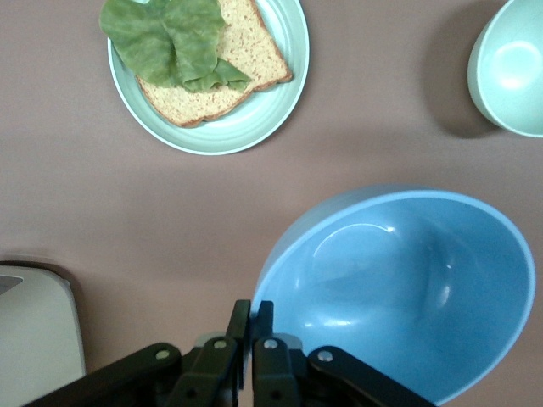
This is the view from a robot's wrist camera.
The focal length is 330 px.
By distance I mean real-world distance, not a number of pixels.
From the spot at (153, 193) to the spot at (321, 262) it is 25.7 centimetres.
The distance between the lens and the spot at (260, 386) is 8.9 centimetres.
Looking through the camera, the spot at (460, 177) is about 36.7 centimetres away.
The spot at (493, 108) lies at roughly 33.0 centimetres from the camera.
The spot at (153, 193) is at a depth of 38.3 centimetres.
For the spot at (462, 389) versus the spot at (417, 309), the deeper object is the spot at (417, 309).
